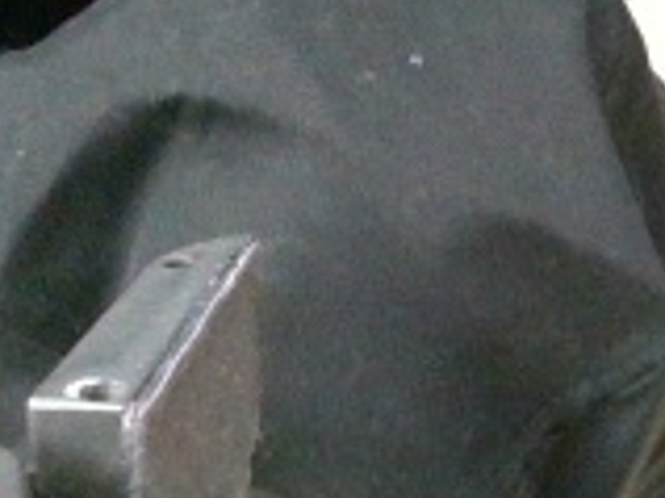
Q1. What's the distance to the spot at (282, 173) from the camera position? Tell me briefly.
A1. The camera is separated from the spot at (282, 173) by 17 cm.

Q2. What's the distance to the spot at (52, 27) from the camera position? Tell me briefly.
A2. The camera is separated from the spot at (52, 27) by 111 cm.

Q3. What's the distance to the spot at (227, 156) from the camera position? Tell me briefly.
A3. The camera is separated from the spot at (227, 156) by 17 cm.

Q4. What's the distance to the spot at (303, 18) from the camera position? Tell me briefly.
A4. The camera is separated from the spot at (303, 18) by 18 cm.

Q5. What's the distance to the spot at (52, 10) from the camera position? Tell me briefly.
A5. The camera is separated from the spot at (52, 10) by 109 cm.

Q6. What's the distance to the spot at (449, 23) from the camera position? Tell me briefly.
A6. The camera is separated from the spot at (449, 23) by 18 cm.

